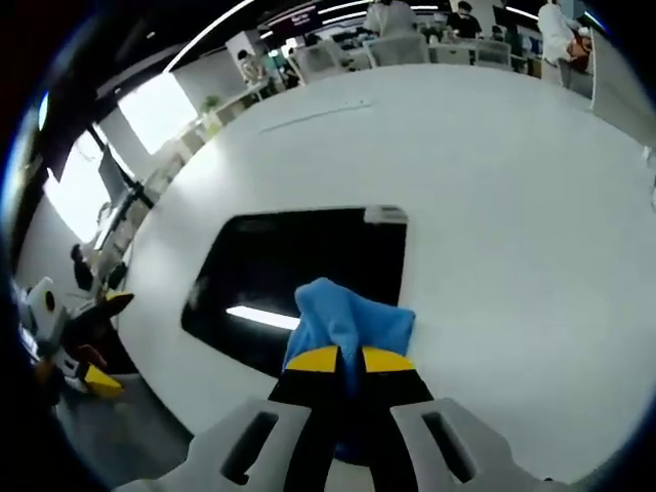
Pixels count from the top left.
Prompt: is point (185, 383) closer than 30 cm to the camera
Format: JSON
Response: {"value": true}

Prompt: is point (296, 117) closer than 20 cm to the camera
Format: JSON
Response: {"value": false}

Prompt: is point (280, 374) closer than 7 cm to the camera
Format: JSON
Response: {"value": false}

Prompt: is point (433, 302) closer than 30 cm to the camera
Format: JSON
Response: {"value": true}

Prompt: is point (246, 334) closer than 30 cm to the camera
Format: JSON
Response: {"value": true}

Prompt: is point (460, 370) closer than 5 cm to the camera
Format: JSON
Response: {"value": false}

